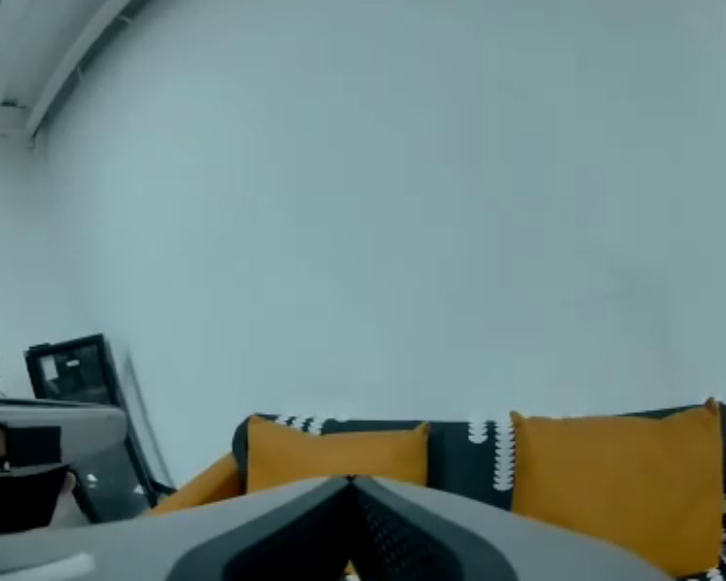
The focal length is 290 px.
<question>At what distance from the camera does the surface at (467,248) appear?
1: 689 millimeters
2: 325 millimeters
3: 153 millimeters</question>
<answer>1</answer>
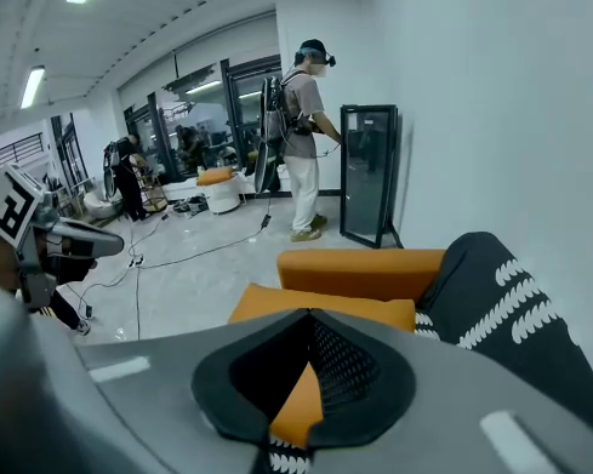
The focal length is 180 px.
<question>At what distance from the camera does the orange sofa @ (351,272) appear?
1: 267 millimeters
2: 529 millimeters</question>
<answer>2</answer>
